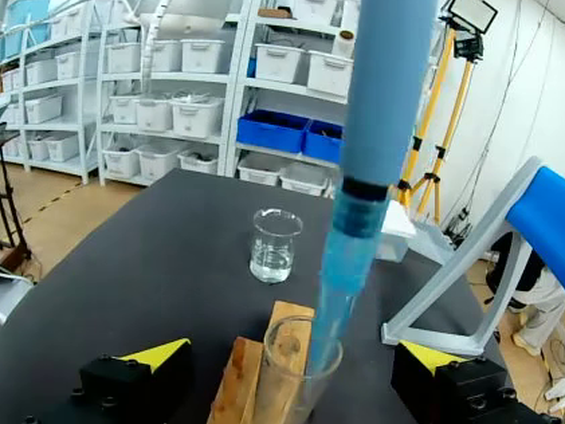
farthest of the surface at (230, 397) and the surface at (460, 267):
surface at (460, 267)
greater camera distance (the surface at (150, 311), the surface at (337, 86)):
surface at (337, 86)
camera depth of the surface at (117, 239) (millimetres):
402
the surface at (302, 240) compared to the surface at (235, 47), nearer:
surface at (302, 240)
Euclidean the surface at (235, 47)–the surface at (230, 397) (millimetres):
1800
